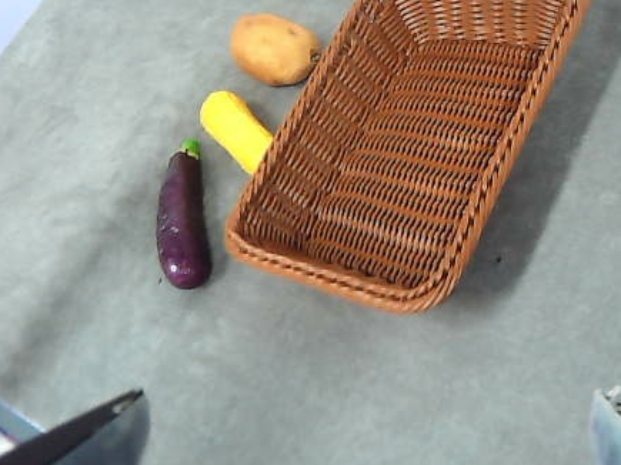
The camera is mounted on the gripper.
(1) Are the robot's fingers to the right of the wicker basket at x=366, y=206?
Solution: Yes
(2) In terms of the image's left and right, which way does the purple eggplant go to reach the wicker basket at x=366, y=206?
Solution: right
(3) Does a forward move of 90 centimeters leave the gripper's fingertips short of the purple eggplant?
Solution: No
